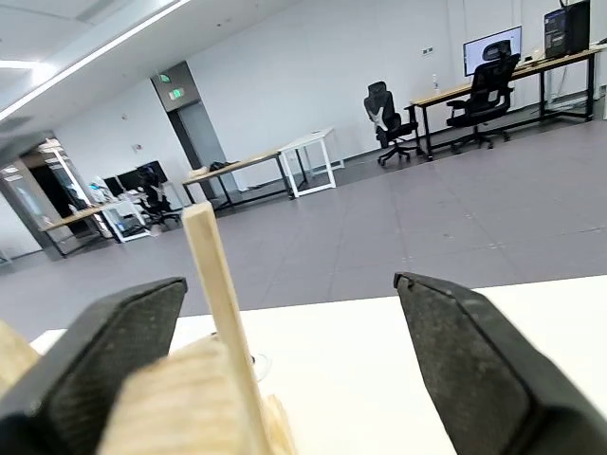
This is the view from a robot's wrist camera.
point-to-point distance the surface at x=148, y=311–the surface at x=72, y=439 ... 1.2in
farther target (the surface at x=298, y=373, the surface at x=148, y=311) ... the surface at x=298, y=373
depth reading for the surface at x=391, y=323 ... 13.7in
